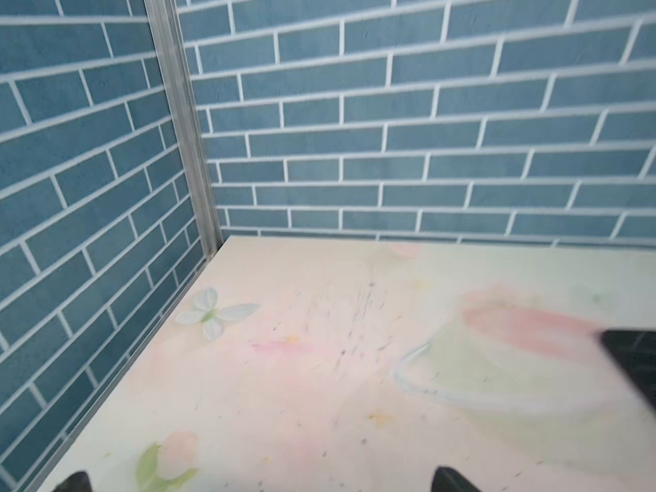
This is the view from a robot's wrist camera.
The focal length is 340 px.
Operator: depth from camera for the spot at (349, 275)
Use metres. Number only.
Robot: 0.529
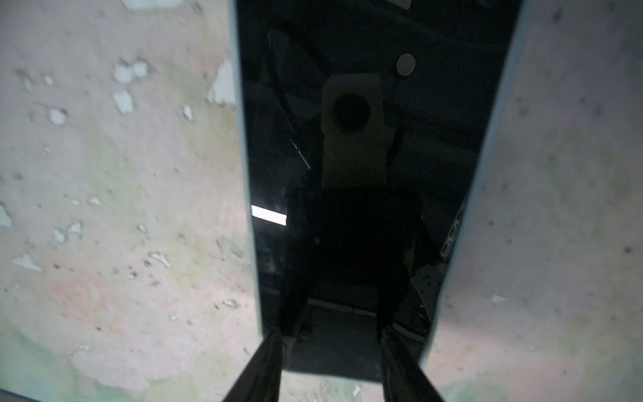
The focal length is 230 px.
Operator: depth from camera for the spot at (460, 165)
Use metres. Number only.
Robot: 0.079
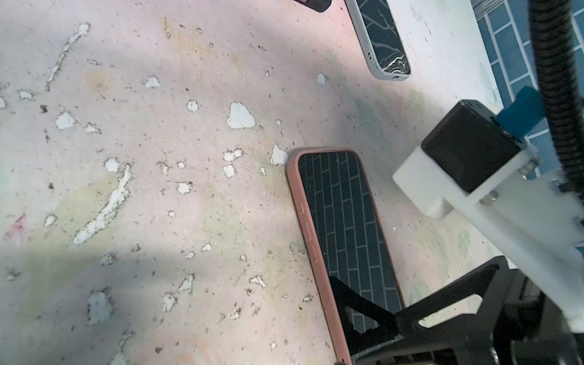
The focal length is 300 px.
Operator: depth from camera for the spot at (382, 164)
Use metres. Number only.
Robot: 0.285
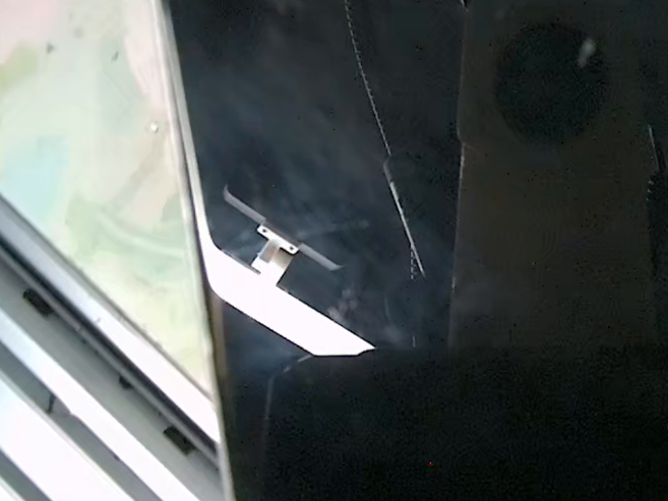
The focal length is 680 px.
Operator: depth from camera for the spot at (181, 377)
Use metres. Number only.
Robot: 0.262
